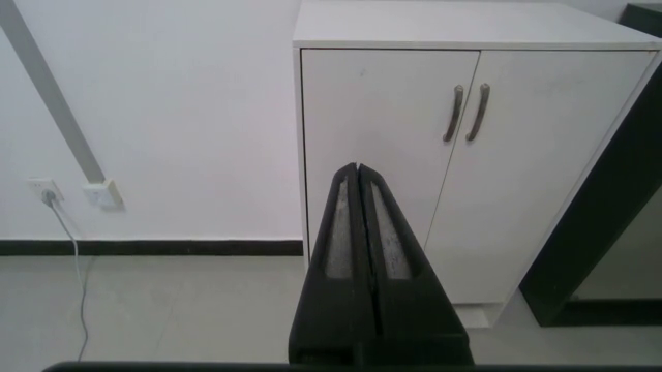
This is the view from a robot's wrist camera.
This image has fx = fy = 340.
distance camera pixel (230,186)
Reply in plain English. From the lens, pixel (230,186) is about 32.1 inches away.
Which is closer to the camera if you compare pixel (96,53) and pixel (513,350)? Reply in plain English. For pixel (96,53) versus pixel (513,350), closer to the camera is pixel (96,53).
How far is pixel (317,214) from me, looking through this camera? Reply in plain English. From the lens, pixel (317,214) is about 21.3 inches away.
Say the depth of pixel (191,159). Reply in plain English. Pixel (191,159) has a depth from the camera of 30.2 inches.
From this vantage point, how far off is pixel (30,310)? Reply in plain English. The estimated depth of pixel (30,310) from the camera is 33.3 inches.
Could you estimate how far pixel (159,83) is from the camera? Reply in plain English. In this image, the depth of pixel (159,83) is roughly 25.9 inches.
